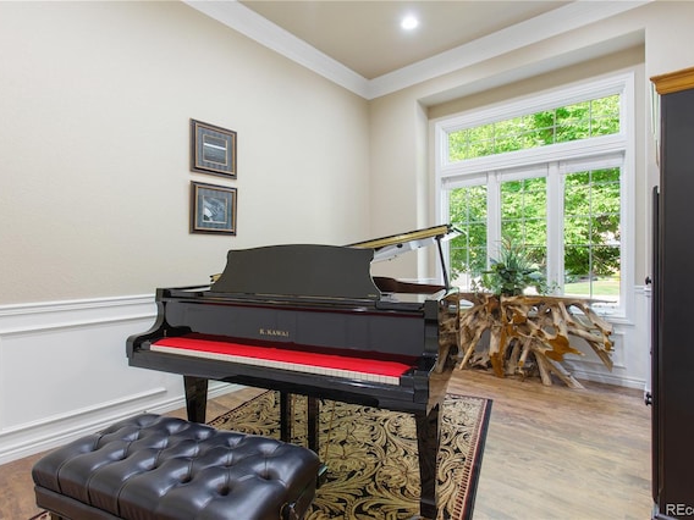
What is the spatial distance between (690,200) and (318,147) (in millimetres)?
3235

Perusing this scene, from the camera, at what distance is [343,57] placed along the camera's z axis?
3915mm

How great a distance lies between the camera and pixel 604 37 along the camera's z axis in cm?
305

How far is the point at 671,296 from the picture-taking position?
1251 millimetres

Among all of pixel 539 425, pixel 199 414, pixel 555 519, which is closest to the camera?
pixel 555 519

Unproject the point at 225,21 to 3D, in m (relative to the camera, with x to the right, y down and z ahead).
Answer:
(-1.01, -1.99, 3.07)

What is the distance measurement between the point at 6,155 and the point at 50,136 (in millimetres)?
248

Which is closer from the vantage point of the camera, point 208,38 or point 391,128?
point 208,38

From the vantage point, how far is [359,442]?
221 centimetres

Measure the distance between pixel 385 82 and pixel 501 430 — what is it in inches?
151

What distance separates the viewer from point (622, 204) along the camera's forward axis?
3.26 meters

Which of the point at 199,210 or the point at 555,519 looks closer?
the point at 555,519

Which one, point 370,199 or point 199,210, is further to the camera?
point 370,199

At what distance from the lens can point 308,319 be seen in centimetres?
167

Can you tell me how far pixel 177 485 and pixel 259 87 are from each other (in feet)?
10.5

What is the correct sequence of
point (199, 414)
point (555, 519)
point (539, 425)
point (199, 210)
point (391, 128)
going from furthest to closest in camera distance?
1. point (391, 128)
2. point (199, 210)
3. point (539, 425)
4. point (199, 414)
5. point (555, 519)

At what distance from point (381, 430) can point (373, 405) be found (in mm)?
1107

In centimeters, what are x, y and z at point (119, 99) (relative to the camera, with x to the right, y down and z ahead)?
(-152, -107, 247)

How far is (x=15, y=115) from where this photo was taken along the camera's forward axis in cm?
207

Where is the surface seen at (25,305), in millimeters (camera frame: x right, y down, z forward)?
(-1820, 259, 2109)

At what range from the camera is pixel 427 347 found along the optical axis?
1450 millimetres

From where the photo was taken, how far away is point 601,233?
3.40 metres

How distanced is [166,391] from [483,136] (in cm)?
398
